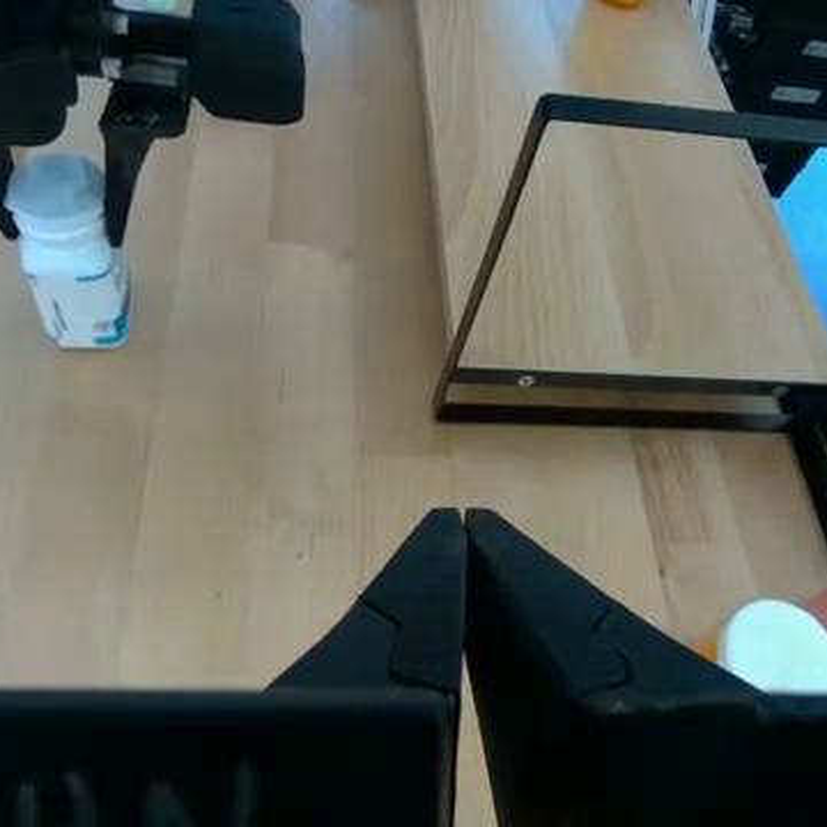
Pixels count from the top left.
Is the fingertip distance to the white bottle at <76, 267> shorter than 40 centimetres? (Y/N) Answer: Y.
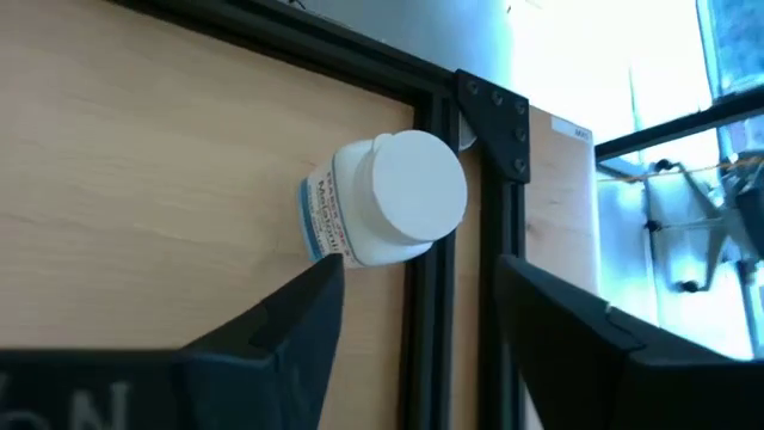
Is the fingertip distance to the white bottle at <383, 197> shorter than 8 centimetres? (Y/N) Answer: Y.
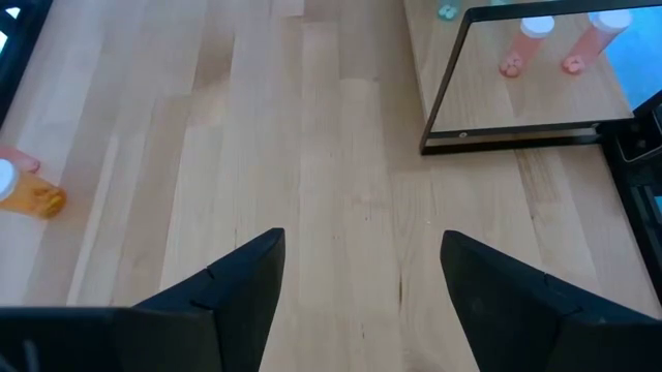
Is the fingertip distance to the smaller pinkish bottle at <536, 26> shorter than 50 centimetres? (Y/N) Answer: Y.
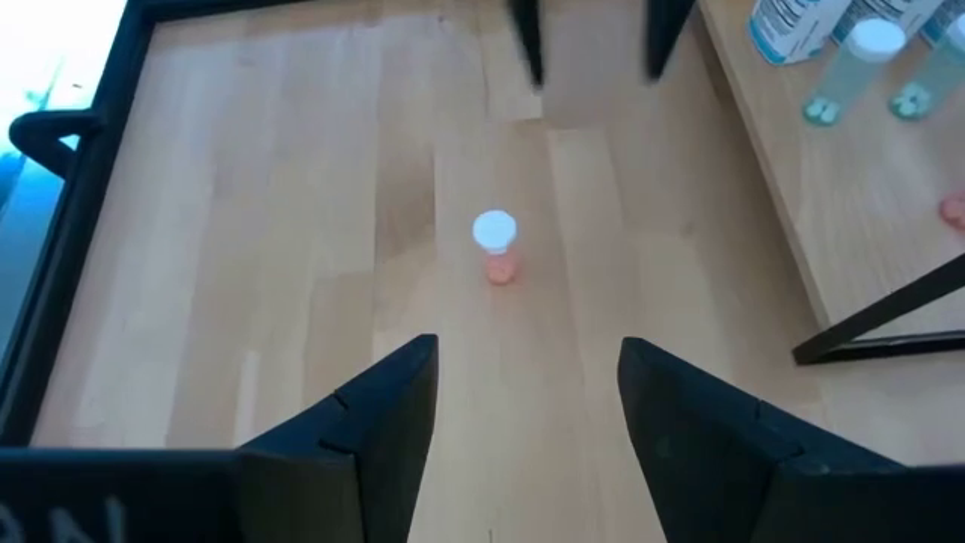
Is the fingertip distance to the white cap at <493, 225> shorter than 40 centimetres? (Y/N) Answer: Y.
